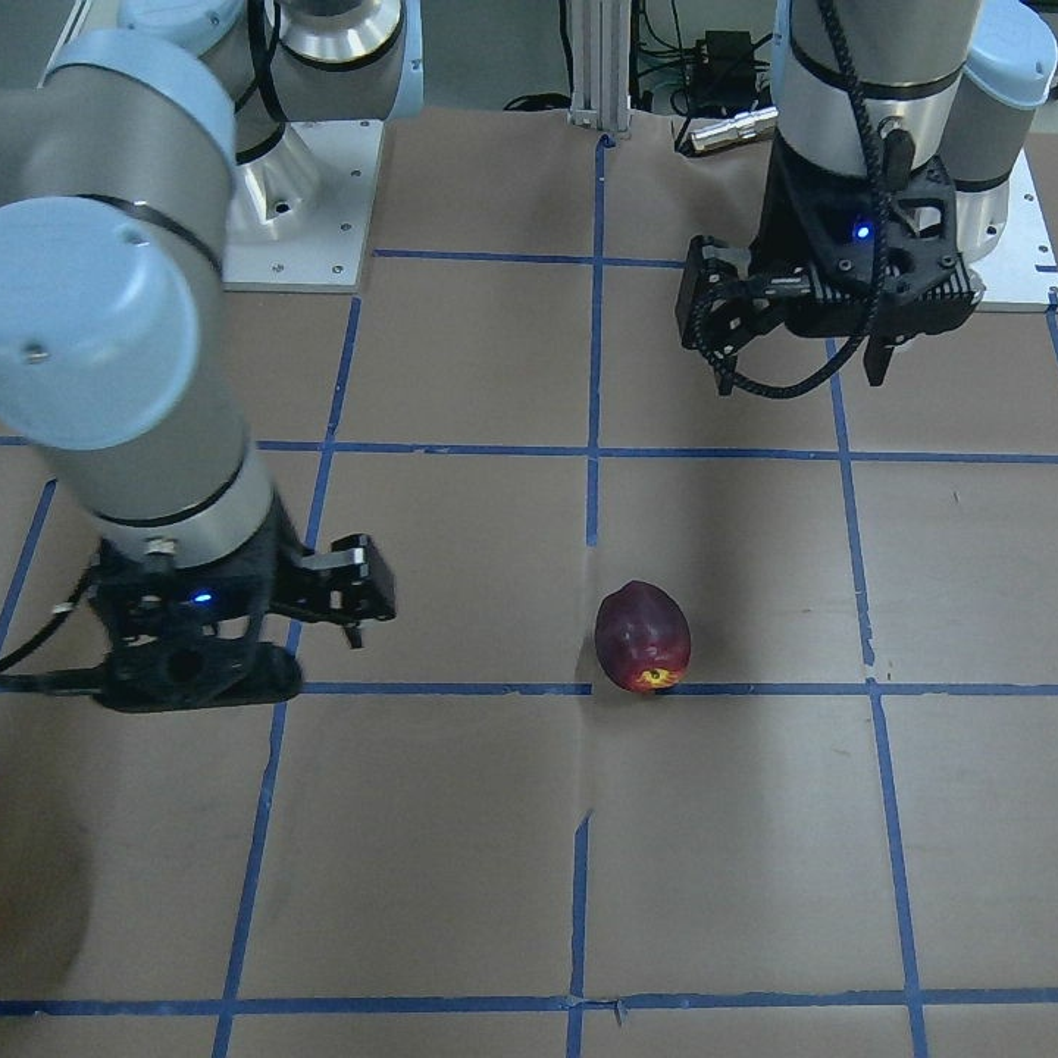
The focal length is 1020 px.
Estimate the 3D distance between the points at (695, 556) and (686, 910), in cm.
30.4
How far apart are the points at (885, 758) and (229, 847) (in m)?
0.515
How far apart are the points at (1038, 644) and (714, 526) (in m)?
0.302
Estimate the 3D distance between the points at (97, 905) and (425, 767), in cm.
24.9
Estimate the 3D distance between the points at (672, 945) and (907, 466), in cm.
49.0
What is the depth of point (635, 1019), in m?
0.730
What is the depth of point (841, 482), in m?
0.969
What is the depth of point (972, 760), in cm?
83.9
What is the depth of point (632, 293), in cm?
108.0
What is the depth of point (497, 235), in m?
1.102
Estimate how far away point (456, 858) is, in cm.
77.9
